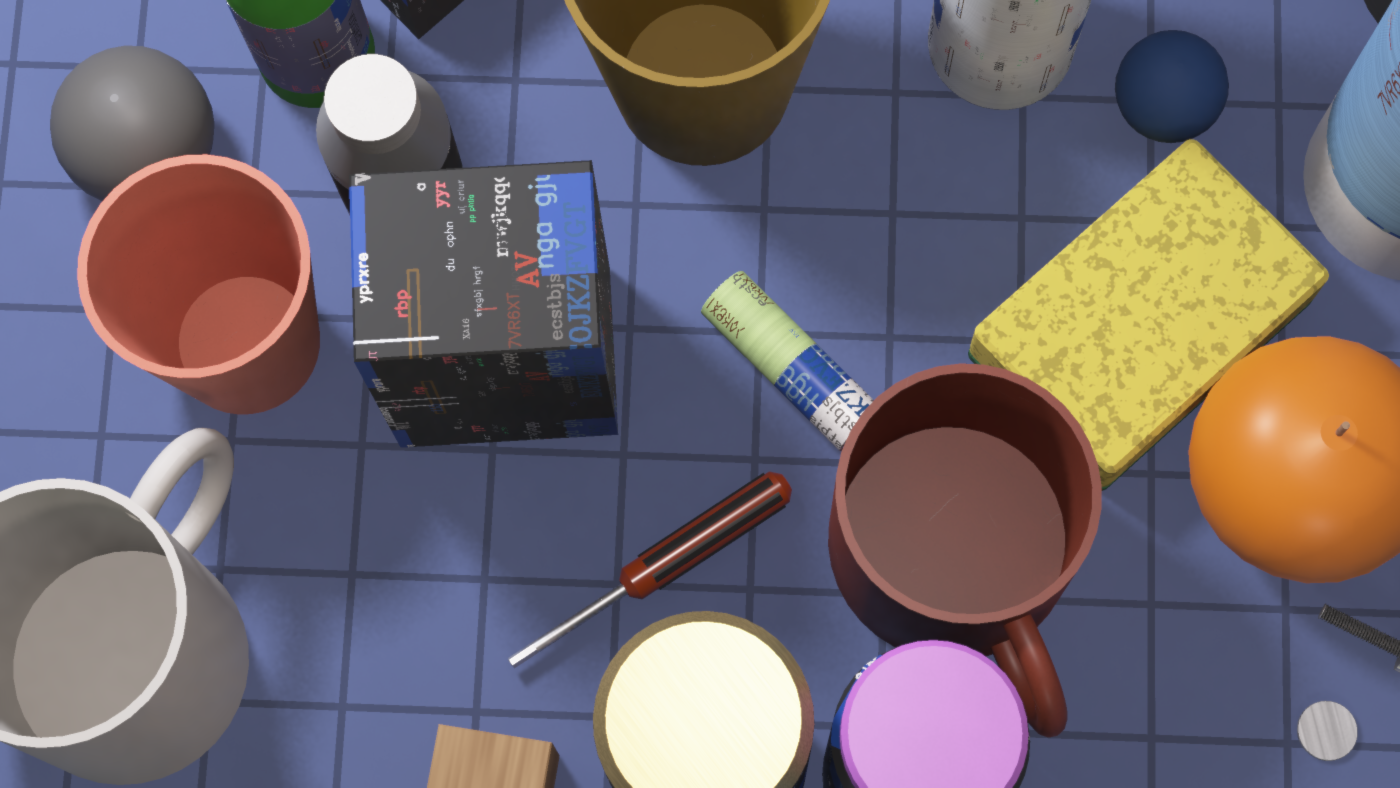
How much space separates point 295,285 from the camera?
93.3 centimetres

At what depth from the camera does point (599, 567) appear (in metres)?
0.927

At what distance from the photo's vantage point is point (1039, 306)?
0.915 meters

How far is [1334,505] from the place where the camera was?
855 mm

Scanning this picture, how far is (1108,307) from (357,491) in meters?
0.269

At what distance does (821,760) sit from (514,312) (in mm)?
197

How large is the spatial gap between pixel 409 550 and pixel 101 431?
0.118 metres

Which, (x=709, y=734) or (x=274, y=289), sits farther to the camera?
(x=274, y=289)

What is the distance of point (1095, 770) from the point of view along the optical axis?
0.906m

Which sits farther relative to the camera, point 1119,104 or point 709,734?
point 1119,104

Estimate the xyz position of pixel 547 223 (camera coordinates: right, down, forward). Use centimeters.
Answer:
(-4.8, -5.3, 83.5)

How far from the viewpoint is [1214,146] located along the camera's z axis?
3.154ft

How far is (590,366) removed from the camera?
84.6 cm

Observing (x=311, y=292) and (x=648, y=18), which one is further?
(x=648, y=18)

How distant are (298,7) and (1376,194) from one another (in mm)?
364

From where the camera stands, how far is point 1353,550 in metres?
0.864

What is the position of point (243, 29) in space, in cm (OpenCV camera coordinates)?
(-15.6, -12.5, 91.3)
